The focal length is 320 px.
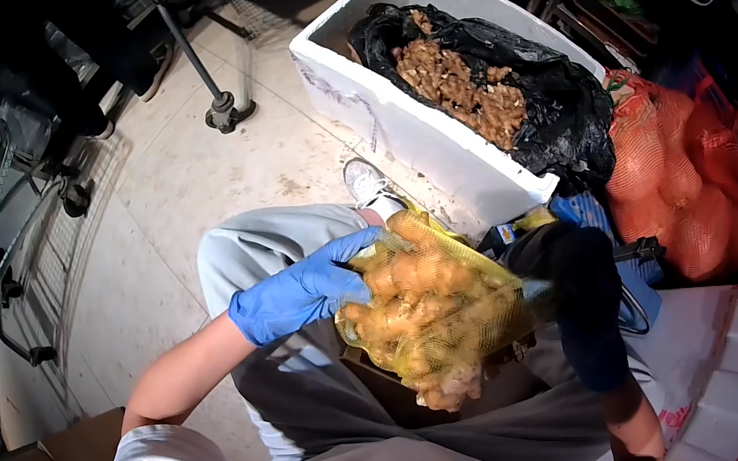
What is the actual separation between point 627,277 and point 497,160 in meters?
0.383

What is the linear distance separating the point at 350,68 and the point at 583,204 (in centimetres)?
58.9

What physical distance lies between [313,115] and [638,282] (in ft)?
2.999

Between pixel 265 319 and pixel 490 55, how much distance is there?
29.78 inches

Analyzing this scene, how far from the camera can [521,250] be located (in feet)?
0.635

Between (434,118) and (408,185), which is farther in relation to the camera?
(408,185)

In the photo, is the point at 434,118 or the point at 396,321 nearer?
the point at 396,321

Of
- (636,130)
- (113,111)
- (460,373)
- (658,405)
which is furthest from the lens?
(113,111)

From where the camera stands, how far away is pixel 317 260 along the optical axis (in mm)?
270

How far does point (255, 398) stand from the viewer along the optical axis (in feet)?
1.302

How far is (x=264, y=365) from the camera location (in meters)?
0.398

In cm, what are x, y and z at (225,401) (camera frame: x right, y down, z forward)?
(-38.9, 44.6, 70.6)

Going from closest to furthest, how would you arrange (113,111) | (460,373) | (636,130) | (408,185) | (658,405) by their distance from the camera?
(460,373) < (658,405) < (636,130) < (408,185) < (113,111)

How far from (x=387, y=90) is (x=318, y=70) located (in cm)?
16.6

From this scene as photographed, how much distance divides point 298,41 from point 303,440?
729mm

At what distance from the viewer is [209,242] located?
0.442 meters

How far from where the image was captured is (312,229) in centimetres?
55.7

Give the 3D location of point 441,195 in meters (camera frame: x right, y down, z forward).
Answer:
(0.182, -0.091, 0.800)

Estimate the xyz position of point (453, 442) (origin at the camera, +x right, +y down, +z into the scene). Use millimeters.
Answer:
(122, 305, 378)

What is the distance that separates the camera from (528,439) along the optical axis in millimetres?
351

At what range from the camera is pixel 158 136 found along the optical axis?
875 mm

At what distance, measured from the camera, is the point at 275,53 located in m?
0.902

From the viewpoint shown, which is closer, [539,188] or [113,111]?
[539,188]
